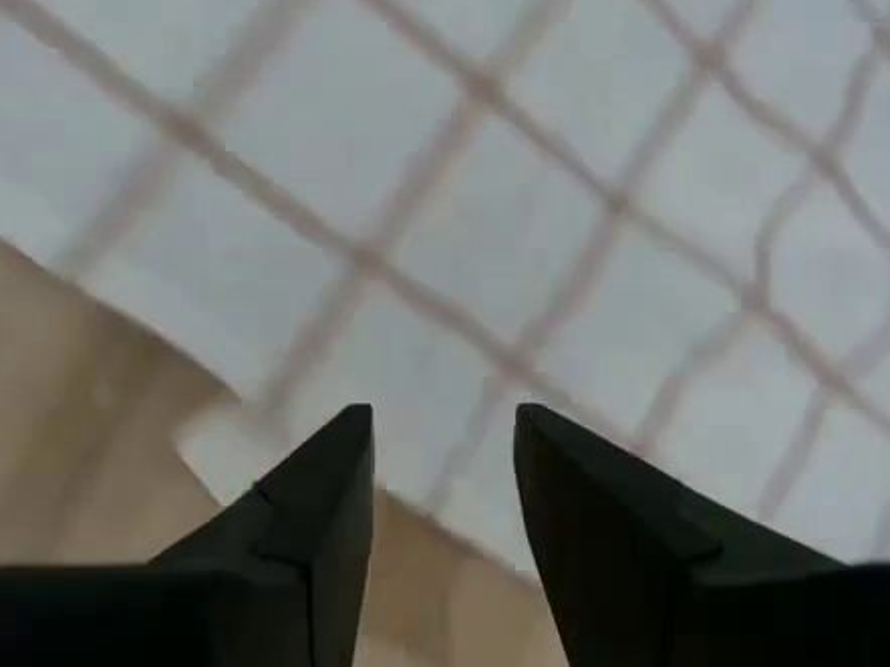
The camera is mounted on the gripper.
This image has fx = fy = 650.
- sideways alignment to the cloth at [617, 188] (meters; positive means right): 0.063
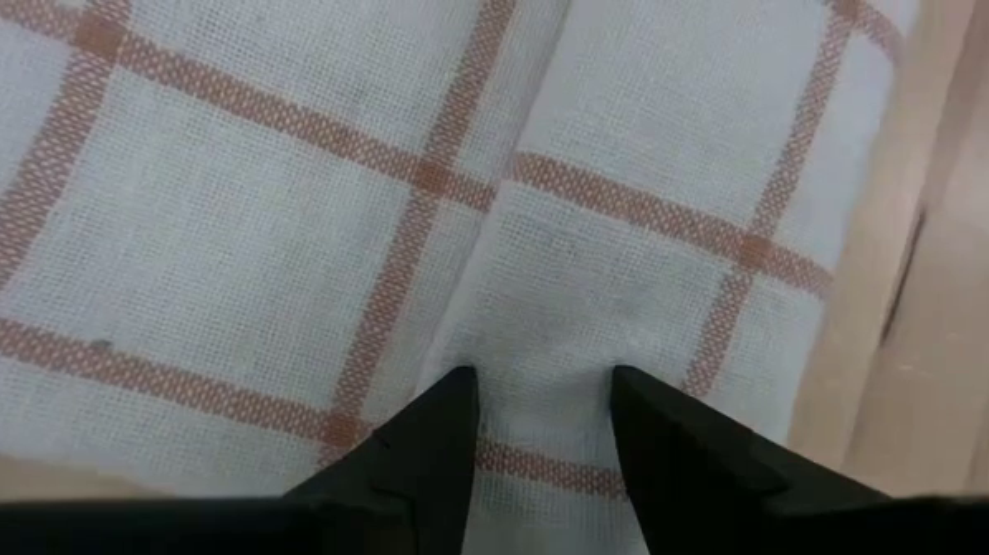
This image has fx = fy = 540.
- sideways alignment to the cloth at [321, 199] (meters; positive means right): -0.047
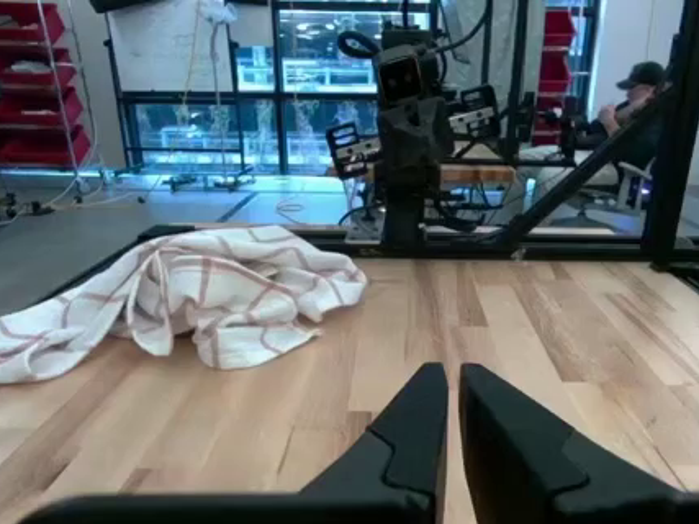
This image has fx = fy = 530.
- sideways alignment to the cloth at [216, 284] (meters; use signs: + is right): -0.193
